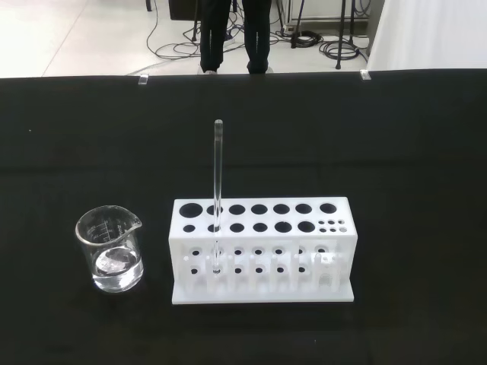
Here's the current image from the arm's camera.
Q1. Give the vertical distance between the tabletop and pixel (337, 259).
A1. 0.050 m

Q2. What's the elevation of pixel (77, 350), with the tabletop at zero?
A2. 0.000 m

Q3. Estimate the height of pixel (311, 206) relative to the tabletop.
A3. 0.088 m

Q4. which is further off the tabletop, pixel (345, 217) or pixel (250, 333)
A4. pixel (345, 217)

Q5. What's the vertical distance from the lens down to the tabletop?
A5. 0.502 m

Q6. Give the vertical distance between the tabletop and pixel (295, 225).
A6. 0.089 m

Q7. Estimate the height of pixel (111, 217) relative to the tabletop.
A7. 0.079 m

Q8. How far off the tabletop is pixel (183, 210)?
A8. 0.082 m

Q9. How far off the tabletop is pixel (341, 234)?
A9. 0.089 m

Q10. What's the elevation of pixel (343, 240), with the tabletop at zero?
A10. 0.081 m

